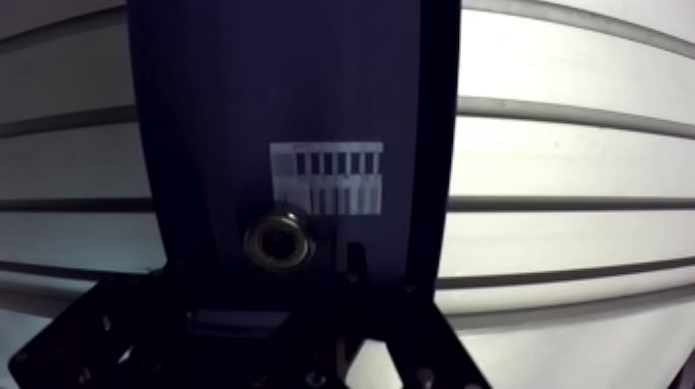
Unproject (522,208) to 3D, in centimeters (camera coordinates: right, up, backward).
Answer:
(9.7, -0.2, -19.8)

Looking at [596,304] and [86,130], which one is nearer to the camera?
[86,130]

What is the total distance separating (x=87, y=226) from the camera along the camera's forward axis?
0.199 metres

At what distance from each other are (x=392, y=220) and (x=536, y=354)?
149 mm

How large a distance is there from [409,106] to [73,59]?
168 mm

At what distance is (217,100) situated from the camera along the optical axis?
16.4cm

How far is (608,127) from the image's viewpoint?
0.578ft

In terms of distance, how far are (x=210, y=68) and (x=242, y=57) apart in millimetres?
15

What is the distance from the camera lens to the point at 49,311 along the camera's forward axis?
0.220m

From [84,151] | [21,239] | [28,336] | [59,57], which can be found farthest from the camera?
[28,336]

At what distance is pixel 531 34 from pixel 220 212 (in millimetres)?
171

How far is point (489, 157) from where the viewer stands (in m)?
0.184

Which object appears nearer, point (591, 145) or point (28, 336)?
point (591, 145)

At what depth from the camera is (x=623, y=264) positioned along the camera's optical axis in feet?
0.712

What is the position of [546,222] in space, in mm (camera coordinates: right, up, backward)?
(113, -10, -200)

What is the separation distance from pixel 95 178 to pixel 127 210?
0.026 m

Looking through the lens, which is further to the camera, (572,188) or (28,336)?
(28,336)

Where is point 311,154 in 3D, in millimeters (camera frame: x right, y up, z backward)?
(-14, 22, -175)

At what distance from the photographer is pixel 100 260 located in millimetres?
208

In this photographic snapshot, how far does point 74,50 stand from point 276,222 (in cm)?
13.8

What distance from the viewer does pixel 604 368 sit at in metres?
0.246

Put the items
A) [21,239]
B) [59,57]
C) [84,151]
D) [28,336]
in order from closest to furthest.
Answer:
[59,57], [84,151], [21,239], [28,336]

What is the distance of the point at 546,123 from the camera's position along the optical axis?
176 mm
